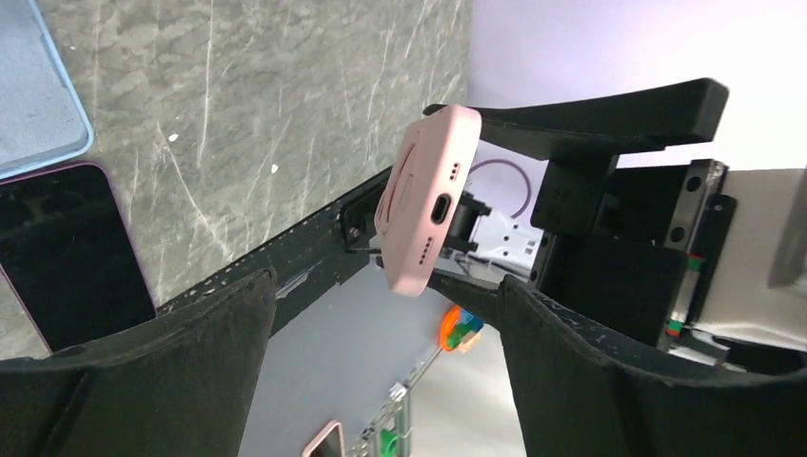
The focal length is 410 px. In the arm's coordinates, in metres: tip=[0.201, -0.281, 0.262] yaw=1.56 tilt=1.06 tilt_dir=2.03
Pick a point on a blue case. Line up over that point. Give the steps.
Blue case: pixel (46, 129)
Spot straight below the gripper: (80, 164)
Gap right in the picture ≈ -0.009 m
Gap up in the picture ≈ 0.024 m
Picture right, in the arm's axes = (cos(yaw), sin(yaw)) = (cos(1.56), sin(1.56)) = (0.011, 1.000)
Picture up, in the arm's axes = (-sin(yaw), cos(yaw)) = (-1.000, 0.011)
Move = gap right × picture right + gap up × picture up = -0.009 × (0.011, 1.000) + 0.024 × (-1.000, 0.011) = (-0.024, -0.009) m
Goal = tip + move = (0.201, -0.281) + (-0.024, -0.009) = (0.177, -0.290) m
Length of the move = √((-0.024)² + (-0.009)²) = 0.026 m
Lined up before the move (within 0.02 m)? 0.026 ≥ 0.02, so no
